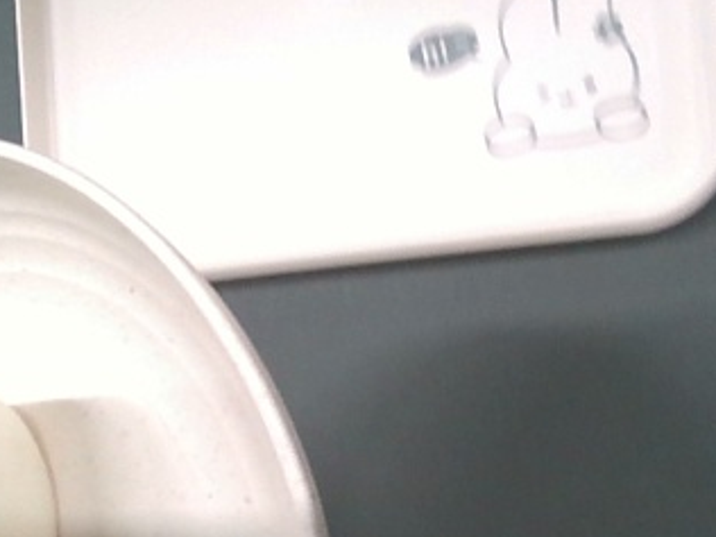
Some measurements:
Which is farther from the spot the photo was taken from, the spot at pixel (96, 291) or the spot at pixel (572, 60)? the spot at pixel (572, 60)
depth from camera for the spot at pixel (662, 497)
Give it in centimeters. 30.4 cm
What is the distance between the camera and the spot at pixel (683, 472) (centimeters)? 30.2 cm
